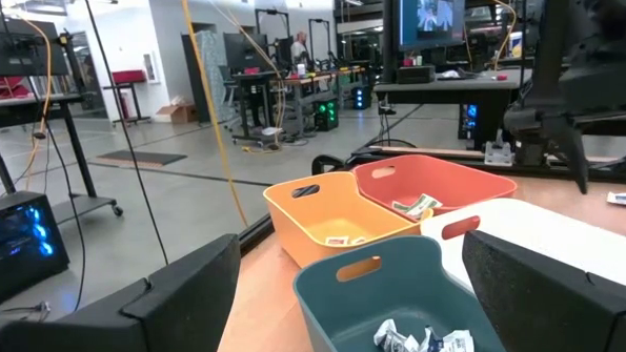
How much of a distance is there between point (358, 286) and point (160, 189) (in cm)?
262.3

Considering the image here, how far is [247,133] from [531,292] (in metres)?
3.790

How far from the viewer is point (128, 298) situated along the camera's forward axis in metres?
0.065

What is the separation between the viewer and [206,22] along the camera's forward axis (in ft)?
14.808

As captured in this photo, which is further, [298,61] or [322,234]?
[298,61]

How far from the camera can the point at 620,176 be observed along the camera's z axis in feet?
2.103

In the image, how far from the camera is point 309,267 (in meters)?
0.292

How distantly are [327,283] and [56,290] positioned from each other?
1.849m

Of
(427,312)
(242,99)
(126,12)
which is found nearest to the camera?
(427,312)

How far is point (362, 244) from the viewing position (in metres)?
0.320

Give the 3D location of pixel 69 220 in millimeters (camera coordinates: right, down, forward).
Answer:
(-1564, 285, 2185)

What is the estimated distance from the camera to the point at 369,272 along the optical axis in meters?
0.323

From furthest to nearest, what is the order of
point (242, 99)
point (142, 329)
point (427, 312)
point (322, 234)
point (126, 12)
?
point (126, 12)
point (242, 99)
point (322, 234)
point (427, 312)
point (142, 329)

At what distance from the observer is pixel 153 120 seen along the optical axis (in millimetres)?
5047

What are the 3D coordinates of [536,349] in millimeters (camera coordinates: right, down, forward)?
(50, 39, 74)

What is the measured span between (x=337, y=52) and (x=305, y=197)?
4399mm

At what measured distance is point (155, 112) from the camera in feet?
16.398

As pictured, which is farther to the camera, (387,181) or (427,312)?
(387,181)

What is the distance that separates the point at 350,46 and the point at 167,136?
2.642m

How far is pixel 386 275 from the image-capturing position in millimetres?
328

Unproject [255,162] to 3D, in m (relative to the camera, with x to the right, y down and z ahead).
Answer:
(-0.513, -0.120, 3.049)

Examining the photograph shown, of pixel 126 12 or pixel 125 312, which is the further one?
pixel 126 12

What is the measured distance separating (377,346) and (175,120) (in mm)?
5156
